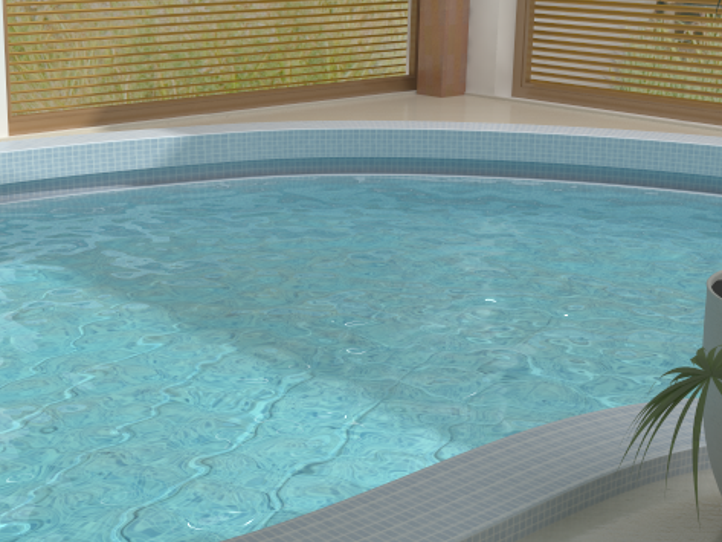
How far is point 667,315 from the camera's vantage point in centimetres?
645

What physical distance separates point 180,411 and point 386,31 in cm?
1219

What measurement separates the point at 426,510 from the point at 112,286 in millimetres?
3529

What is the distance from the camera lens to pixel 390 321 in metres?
6.23

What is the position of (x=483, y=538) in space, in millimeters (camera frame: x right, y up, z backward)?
(303, -667, -3408)

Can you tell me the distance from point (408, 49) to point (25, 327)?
6.97m

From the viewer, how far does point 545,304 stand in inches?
259

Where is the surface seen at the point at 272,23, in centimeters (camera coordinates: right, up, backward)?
(-109, 303, -1661)

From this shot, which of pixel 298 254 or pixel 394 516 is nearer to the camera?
pixel 394 516

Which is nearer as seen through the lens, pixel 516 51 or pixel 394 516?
pixel 394 516

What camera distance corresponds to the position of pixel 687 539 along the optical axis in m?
3.57

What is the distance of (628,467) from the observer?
383cm

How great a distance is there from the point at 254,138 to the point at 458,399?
14.6 feet

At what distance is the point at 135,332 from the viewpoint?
5.97 m

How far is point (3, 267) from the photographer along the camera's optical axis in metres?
6.96

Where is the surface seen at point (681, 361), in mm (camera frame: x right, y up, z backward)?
(1337, -379, -5801)

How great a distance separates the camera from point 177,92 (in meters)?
16.8

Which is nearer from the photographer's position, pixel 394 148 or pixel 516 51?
pixel 394 148

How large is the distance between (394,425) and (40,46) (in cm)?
1272

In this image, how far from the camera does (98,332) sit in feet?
19.5

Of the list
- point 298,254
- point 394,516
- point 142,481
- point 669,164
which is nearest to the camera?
point 394,516

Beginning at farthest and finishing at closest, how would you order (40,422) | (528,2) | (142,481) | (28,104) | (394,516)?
(28,104) → (528,2) → (40,422) → (142,481) → (394,516)

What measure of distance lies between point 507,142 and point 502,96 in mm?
2323
